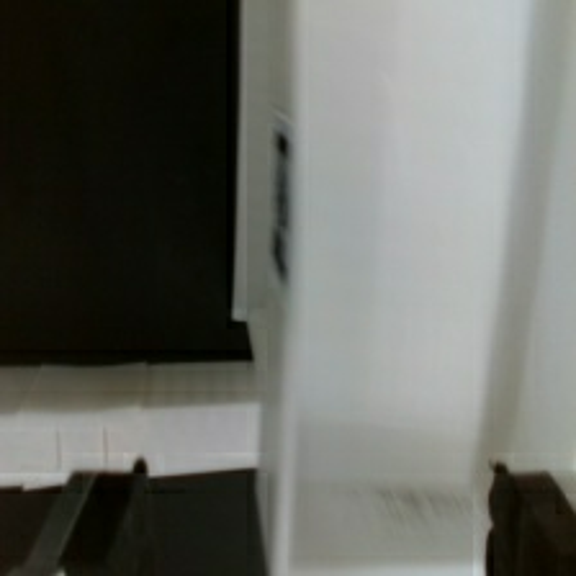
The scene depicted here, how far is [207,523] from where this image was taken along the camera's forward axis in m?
0.20

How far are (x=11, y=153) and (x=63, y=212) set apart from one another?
0.03 metres

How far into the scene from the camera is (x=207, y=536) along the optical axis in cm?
19.9

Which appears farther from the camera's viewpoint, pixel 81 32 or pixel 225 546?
pixel 225 546

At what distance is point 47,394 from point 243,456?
9.1 centimetres

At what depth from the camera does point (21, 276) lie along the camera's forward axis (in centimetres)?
19.4

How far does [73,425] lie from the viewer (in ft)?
0.59

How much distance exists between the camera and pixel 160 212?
203 millimetres

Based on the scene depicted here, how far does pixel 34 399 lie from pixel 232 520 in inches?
3.84

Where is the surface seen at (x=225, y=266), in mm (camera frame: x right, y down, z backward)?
(-36, -5, -215)

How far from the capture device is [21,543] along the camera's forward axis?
0.21 meters

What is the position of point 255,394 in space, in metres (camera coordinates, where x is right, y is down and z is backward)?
(-0.018, 0.032, -0.204)

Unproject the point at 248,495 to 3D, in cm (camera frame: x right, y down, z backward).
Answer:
(-2.3, 6.2, -21.3)

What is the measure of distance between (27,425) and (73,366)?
0.106 ft

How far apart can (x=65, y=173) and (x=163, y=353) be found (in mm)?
67

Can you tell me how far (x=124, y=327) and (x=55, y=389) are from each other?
0.03 meters

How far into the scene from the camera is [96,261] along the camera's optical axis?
0.657 ft

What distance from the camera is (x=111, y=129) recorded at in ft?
0.63

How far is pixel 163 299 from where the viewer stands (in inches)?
8.28
